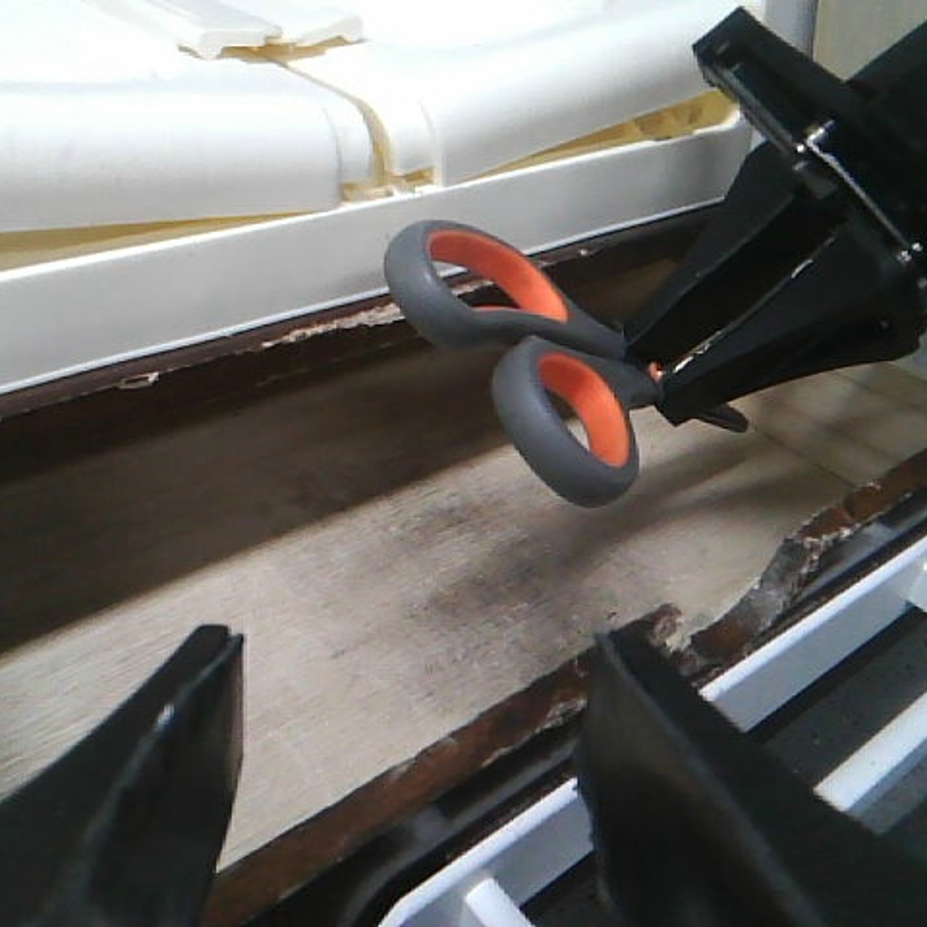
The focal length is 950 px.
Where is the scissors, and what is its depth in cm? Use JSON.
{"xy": [568, 356], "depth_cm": 23.2}
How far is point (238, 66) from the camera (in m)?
0.272
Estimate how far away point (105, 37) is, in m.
0.283
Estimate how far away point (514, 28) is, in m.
0.312
